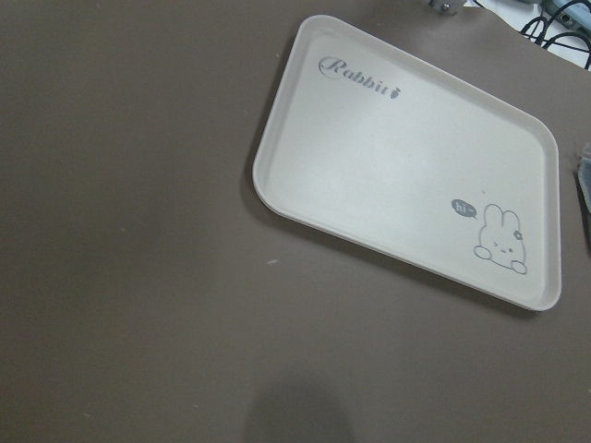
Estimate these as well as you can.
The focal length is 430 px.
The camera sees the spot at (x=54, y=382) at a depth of ten inches.
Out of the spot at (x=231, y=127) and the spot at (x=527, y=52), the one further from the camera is the spot at (x=527, y=52).
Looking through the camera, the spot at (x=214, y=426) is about eleven inches away.
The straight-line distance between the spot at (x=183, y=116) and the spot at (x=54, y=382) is eight inches.
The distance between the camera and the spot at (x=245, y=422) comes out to eleven inches.
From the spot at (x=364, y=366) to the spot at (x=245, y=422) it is four inches.
